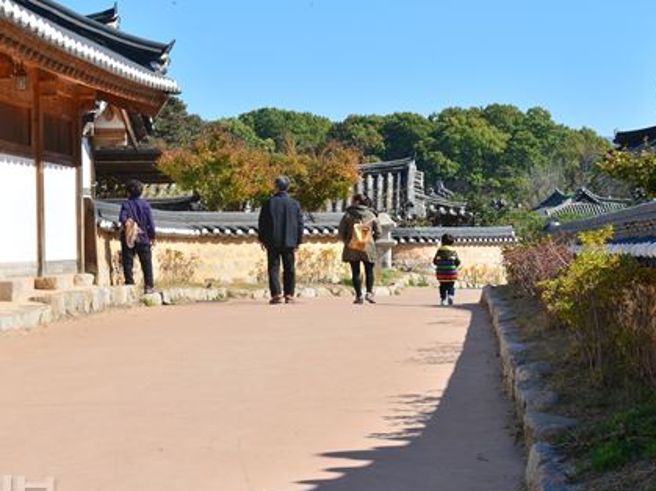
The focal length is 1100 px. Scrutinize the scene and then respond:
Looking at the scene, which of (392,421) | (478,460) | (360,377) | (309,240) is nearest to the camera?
(478,460)

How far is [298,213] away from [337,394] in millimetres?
8801

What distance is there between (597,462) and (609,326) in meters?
2.45

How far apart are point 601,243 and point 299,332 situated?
525 cm

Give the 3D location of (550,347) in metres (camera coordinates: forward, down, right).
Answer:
(9.63, 0.90, 1.94)

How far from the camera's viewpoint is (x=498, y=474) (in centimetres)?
646

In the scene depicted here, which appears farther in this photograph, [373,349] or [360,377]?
[373,349]

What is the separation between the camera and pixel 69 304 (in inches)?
588

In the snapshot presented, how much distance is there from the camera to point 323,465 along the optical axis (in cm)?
670

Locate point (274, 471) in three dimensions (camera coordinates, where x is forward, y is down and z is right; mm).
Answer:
(6521, 1329, -312)

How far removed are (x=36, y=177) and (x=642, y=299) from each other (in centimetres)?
1113

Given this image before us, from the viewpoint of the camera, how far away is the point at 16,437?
7.34m

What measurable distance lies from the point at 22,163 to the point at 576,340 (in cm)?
984

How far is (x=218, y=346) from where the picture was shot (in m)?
12.1

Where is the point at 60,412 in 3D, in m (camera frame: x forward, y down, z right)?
(8.20, 1.23, -1.97)

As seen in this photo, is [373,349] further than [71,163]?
No

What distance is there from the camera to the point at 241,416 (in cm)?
813

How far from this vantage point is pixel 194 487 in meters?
6.13

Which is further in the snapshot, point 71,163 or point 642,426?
point 71,163

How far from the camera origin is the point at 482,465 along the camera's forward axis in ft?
22.0

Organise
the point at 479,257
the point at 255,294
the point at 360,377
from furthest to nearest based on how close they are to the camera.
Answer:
the point at 479,257 > the point at 255,294 > the point at 360,377

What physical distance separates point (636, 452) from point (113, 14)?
20576mm

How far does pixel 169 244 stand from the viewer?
23455 mm
